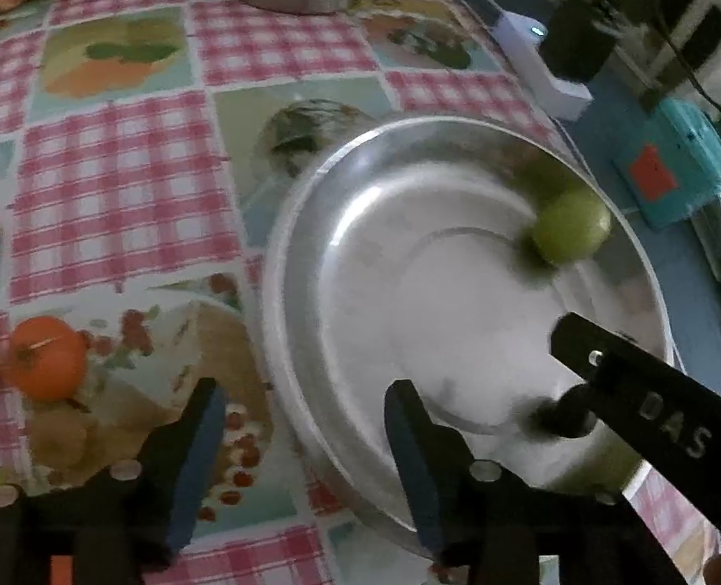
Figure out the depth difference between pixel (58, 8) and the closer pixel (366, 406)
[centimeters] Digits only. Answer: 5.6
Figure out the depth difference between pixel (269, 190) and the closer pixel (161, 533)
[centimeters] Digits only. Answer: 15.6
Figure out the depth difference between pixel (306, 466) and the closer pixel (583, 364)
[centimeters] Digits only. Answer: 3.1
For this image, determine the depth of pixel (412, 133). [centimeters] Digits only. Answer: 22.0
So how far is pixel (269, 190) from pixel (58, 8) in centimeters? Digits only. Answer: 28.7
